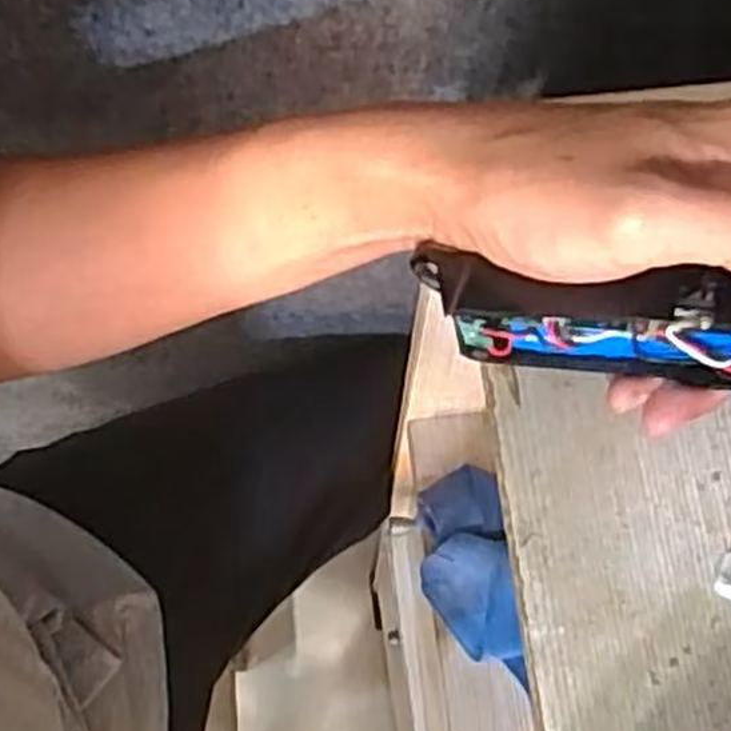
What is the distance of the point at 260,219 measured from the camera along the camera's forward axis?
0.334 m

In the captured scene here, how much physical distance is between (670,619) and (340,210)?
0.165 m

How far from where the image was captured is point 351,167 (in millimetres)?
311

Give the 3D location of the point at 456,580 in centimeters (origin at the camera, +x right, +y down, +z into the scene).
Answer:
(5.3, 12.5, 56.1)

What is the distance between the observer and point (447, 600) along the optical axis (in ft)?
1.838

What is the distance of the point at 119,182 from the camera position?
34.8cm

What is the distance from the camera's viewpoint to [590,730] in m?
0.284

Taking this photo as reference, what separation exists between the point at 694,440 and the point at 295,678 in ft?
2.985

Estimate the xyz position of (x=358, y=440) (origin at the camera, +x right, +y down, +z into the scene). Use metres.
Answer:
(-0.005, 0.053, 0.680)

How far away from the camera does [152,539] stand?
64.0cm

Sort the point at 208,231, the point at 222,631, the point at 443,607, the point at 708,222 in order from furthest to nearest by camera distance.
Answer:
the point at 222,631
the point at 443,607
the point at 208,231
the point at 708,222

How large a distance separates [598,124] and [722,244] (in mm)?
50

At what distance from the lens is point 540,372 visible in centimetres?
32.6

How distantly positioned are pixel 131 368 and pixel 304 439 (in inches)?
7.85

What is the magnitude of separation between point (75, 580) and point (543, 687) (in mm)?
359

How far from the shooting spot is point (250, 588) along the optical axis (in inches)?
25.87

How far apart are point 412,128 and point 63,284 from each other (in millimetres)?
144

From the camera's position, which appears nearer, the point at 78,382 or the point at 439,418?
the point at 439,418

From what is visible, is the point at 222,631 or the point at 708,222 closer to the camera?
the point at 708,222

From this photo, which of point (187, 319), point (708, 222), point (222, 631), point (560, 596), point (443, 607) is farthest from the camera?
point (222, 631)

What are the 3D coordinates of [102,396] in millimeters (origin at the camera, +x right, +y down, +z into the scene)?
(-216, 27, 807)

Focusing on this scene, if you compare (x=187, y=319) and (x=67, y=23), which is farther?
(x=67, y=23)

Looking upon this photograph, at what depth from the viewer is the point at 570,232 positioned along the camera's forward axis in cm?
27.0
